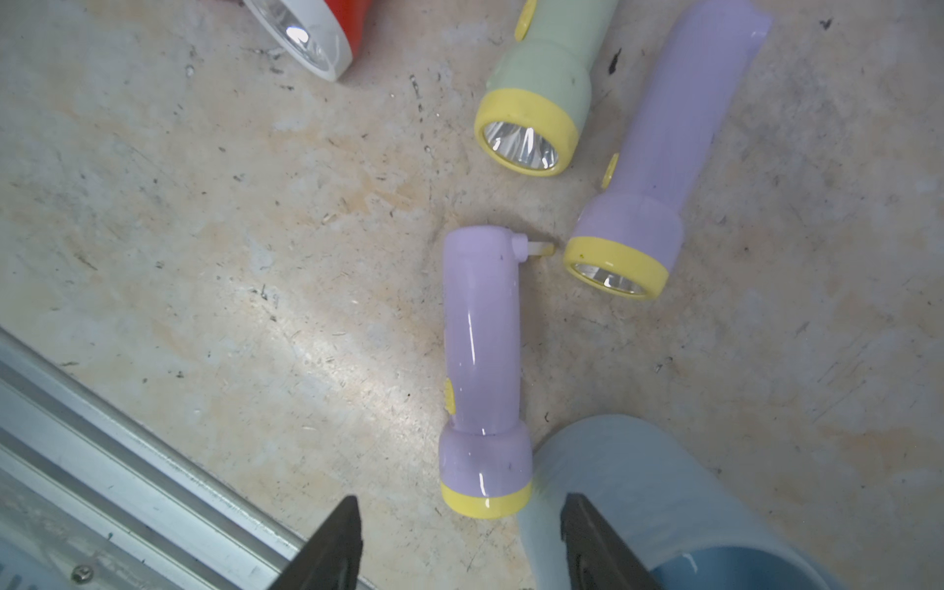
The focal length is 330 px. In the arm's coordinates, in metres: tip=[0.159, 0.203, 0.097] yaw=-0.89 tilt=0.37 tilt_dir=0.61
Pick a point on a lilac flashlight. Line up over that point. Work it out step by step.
Lilac flashlight: at (483, 439)
Where the gripper would land: (465, 424)
Error right in the picture ≈ 0.008 m
Error up in the picture ≈ -0.006 m
Picture right, in the arm's axes = (cos(yaw), sin(yaw)) = (cos(-0.89), sin(-0.89)) = (0.629, -0.777)
Picture up, in the arm's axes = (-sin(yaw), cos(yaw)) = (0.777, 0.629)
Move = error right × picture right + error up × picture up = 0.008 × (0.629, -0.777) + (-0.006) × (0.777, 0.629) = (0.000, -0.010) m
Goal = tip + move = (0.159, 0.203) + (0.000, -0.010) = (0.159, 0.193) m
Length of the move = √(0.000² + (-0.010)²) = 0.010 m
Already lined up (within 0.02 m)? 0.010 < 0.02, so yes
